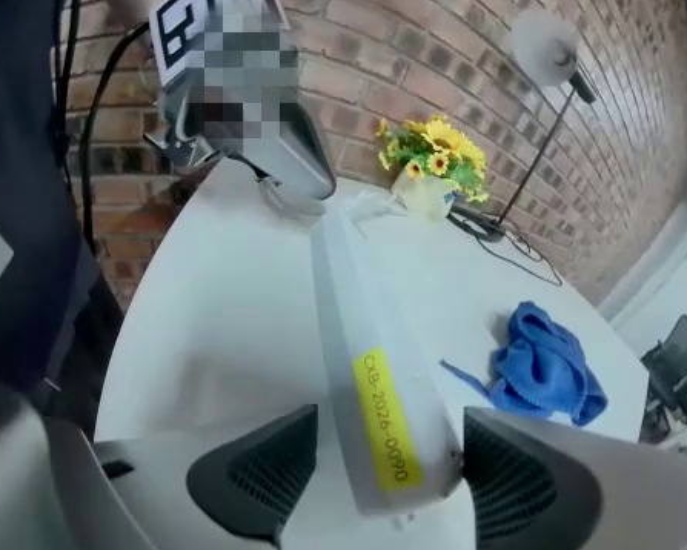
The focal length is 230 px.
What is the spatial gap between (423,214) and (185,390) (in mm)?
430

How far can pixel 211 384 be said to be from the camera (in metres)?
0.110

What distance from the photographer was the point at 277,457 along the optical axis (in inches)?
2.52

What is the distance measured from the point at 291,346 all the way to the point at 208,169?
1.319 ft

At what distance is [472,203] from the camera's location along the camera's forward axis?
22.19 inches

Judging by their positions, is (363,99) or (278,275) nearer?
(278,275)

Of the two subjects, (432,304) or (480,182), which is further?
(480,182)

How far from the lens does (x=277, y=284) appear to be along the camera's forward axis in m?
0.180

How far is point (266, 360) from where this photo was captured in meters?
0.130

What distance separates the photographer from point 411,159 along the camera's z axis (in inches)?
15.13

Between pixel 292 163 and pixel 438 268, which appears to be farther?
pixel 438 268

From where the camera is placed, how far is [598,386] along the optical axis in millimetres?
109

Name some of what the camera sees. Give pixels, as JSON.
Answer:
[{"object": "power strip", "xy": [358, 314]}]

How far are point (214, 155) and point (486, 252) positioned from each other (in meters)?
0.426

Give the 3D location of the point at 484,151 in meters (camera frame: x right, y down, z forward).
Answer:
(0.331, -0.314, 0.467)

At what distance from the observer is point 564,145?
463 millimetres

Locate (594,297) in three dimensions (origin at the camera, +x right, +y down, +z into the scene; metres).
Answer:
(2.732, 0.203, 1.642)

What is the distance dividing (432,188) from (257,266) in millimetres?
333
